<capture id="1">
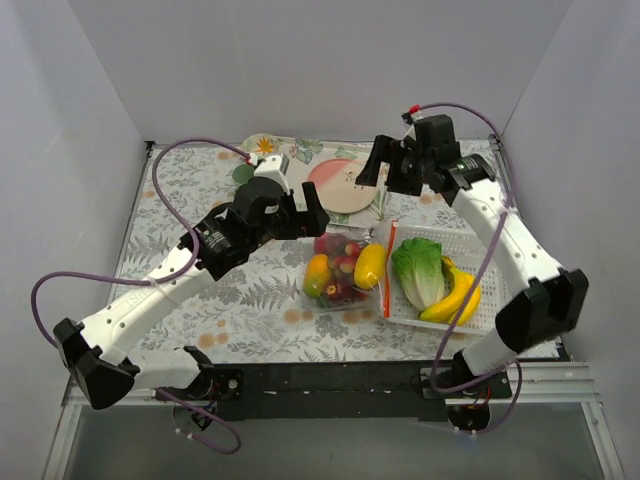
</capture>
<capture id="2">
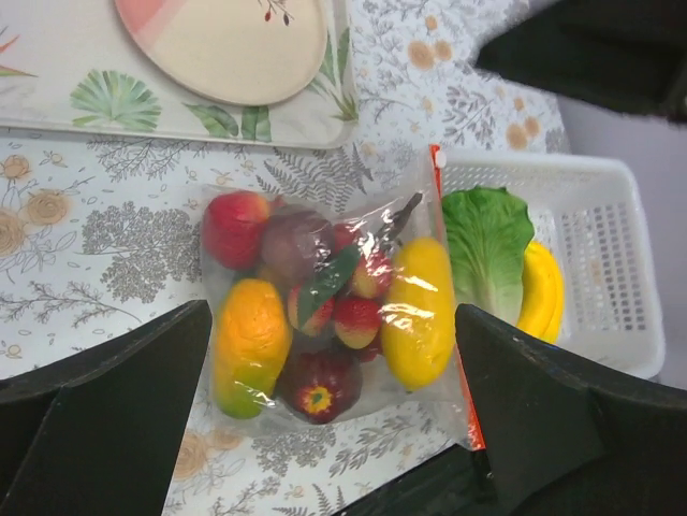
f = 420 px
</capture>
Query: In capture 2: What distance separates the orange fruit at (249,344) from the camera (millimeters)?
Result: 308 millimeters
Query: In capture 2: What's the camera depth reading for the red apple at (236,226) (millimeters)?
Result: 325 millimeters
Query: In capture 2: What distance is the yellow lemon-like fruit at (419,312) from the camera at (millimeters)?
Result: 312 millimeters
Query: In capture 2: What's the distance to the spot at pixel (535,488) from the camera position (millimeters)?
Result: 90 millimeters
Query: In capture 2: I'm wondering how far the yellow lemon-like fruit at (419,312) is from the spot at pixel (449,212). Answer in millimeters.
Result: 142 millimeters
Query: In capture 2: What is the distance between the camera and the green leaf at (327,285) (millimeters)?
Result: 304 millimeters
